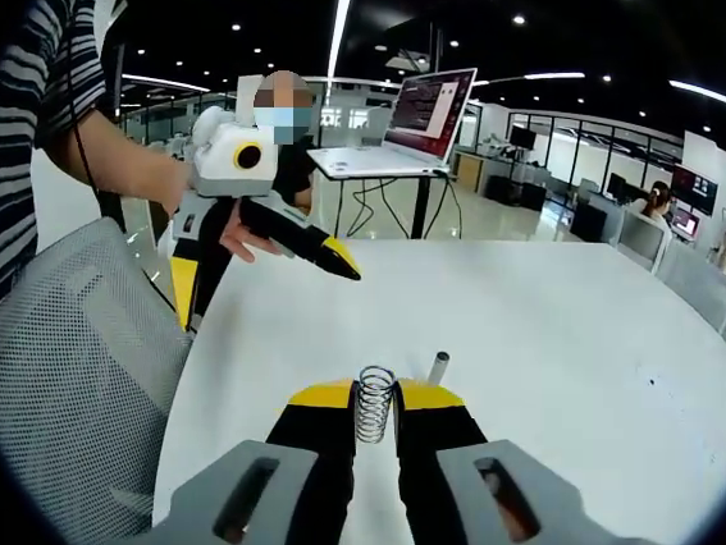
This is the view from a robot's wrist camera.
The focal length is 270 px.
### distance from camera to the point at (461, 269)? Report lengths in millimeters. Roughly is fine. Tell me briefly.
Around 522 millimetres.

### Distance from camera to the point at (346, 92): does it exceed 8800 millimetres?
no

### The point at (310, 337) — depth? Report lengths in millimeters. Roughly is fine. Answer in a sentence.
Its depth is about 313 millimetres.

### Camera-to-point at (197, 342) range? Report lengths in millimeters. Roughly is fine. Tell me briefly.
275 millimetres from the camera.

